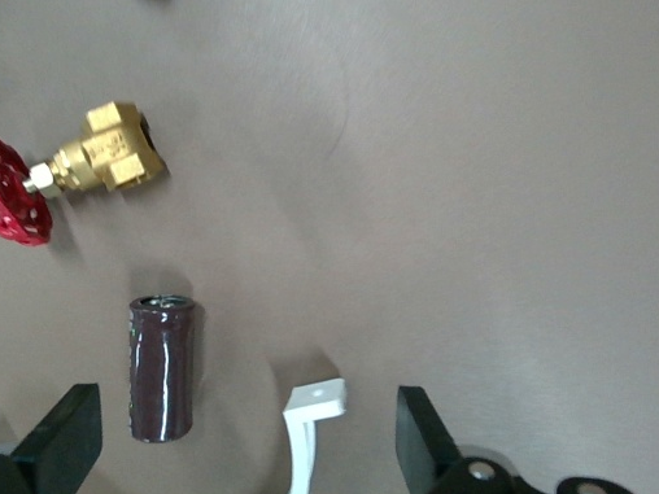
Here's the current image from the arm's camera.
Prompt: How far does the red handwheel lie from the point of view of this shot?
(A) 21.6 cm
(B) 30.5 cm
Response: (A)

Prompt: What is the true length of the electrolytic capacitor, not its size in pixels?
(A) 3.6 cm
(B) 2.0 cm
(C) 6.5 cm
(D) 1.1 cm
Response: (C)

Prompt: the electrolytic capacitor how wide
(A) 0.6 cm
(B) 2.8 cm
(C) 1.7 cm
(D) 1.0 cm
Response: (B)

